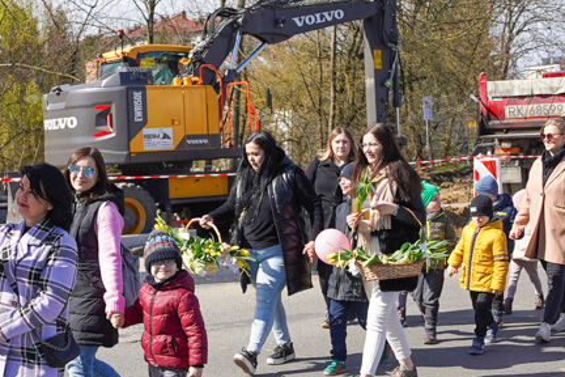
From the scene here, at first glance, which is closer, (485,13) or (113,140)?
(113,140)

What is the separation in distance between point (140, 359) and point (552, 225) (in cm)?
375

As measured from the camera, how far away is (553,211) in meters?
8.82

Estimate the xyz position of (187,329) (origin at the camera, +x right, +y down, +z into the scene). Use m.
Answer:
(-0.52, 0.77, 5.37)

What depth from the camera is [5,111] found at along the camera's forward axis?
23654 mm

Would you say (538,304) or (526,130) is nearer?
(538,304)

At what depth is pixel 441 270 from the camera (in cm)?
900

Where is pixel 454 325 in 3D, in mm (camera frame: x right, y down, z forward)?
(1670, 1330, 9686)

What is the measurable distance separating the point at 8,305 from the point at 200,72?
1192 centimetres

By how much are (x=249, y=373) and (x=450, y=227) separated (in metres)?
2.79

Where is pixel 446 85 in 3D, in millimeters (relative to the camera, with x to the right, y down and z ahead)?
(4995, -3119, 30781)

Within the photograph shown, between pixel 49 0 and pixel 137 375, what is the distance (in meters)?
18.5

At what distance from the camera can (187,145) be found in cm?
1579

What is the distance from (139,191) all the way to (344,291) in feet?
27.3

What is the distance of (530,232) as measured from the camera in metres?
9.02

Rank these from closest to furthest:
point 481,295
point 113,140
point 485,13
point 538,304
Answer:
point 481,295 → point 538,304 → point 113,140 → point 485,13

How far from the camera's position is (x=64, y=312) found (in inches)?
176

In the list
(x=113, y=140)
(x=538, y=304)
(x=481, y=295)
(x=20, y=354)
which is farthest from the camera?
(x=113, y=140)

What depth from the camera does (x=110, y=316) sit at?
203 inches

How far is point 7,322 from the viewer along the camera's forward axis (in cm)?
425

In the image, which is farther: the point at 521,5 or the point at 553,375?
the point at 521,5

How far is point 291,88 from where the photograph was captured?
93.7ft

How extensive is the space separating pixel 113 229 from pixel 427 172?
23.9 m
